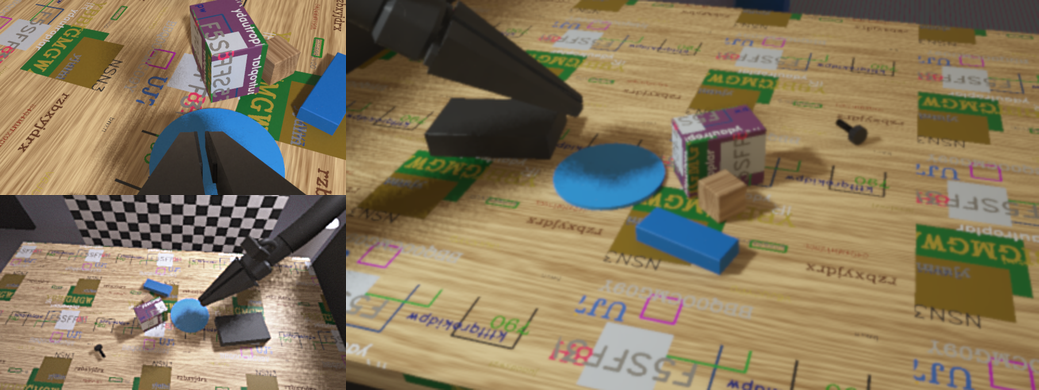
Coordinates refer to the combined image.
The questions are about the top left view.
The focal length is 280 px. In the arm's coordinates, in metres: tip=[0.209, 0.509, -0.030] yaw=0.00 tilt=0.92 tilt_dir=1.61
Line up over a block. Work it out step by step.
Block: at (279, 60)
Spot straight below the gripper: (202, 185)
Gap right in the image ≈ 0.073 m
Gap up in the image ≈ 0.099 m
Image right, in the arm's axes = (cos(yaw), sin(yaw)) = (cos(0.00), sin(0.00)) = (1.000, 0.000)
Image up, in the arm's axes = (-sin(yaw), cos(yaw)) = (0.000, 1.000)
Move = gap right * image right + gap up * image up = 0.073 * (1.000, 0.000) + 0.099 * (0.000, 1.000) = (0.073, 0.099) m
New position = tip + move = (0.209, 0.509) + (0.073, 0.099) = (0.282, 0.608) m
Length of the move = sqrt(0.073^2 + 0.099^2) = 0.123 m
Lined up before moving (within 0.02 m)? 0.123 >= 0.02, so no
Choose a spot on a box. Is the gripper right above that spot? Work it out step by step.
Box: at (227, 49)
Spot straight below the gripper: (202, 185)
Gap right in the image ≈ 0.025 m
Gap up in the image ≈ 0.085 m
Image right, in the arm's axes = (cos(yaw), sin(yaw)) = (cos(0.00), sin(0.00)) = (1.000, 0.000)
Image up, in the arm's axes = (-sin(yaw), cos(yaw)) = (0.000, 1.000)
Move = gap right * image right + gap up * image up = 0.025 * (1.000, 0.000) + 0.085 * (0.000, 1.000) = (0.025, 0.085) m
New position = tip + move = (0.209, 0.509) + (0.025, 0.085) = (0.234, 0.594) m
Length of the move = sqrt(0.025^2 + 0.085^2) = 0.089 m
Lined up (within 0.02 m)? 0.089 >= 0.02, so no
